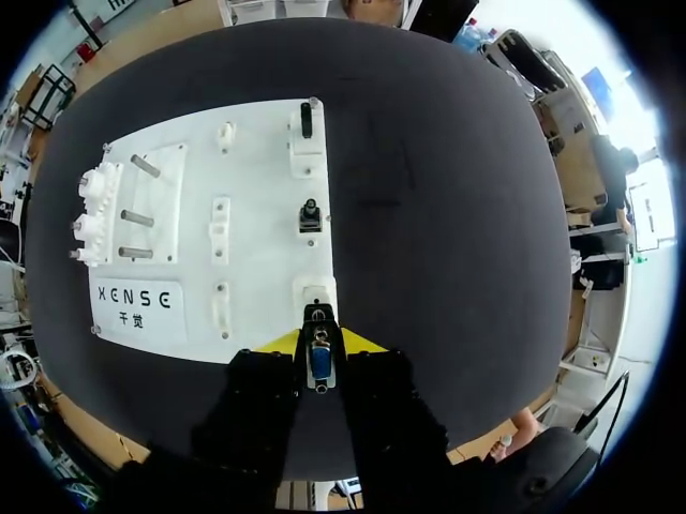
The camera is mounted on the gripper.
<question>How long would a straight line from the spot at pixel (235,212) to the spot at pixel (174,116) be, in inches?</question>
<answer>~6.5 inches</answer>
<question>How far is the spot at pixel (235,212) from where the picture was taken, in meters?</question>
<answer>~0.180 meters</answer>
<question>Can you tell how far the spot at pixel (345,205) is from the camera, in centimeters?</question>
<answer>~19.8 centimeters</answer>
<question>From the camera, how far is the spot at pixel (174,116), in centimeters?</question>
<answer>~18.6 centimeters</answer>
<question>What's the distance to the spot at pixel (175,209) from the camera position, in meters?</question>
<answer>~0.170 meters</answer>
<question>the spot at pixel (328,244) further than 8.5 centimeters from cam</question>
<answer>Yes</answer>
